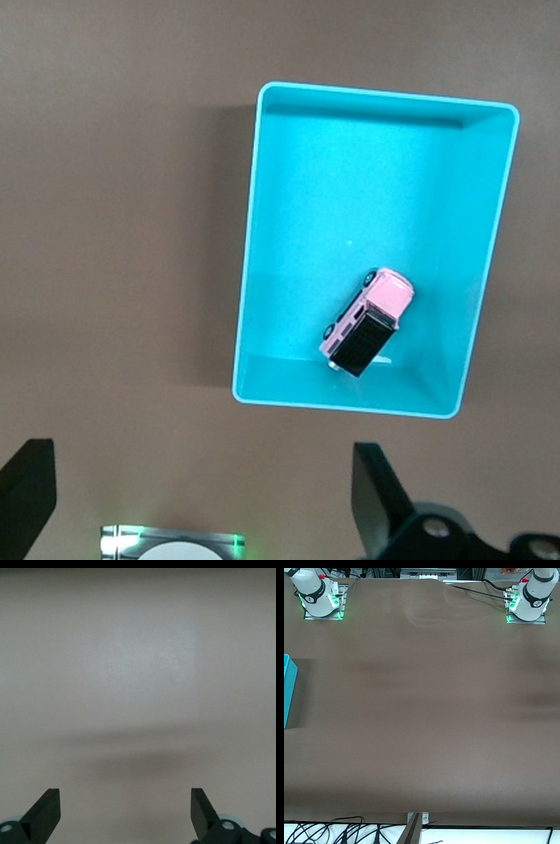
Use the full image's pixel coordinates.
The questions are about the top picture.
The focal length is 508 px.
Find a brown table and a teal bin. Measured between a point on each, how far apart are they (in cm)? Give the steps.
Brown table: at (18, 216), depth ≈ 58.3 cm
Teal bin: at (272, 241), depth ≈ 58.2 cm
Gap across the image ≈ 29.4 cm
Depth gap = 58.3 - 58.2 = 0.1 cm
Distance = √(gap across the image² + depth gap²) = √(29.4² + 0.1²) = 29.4 cm
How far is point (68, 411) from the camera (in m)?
0.637
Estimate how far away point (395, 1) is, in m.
0.525
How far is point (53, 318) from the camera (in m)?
0.610
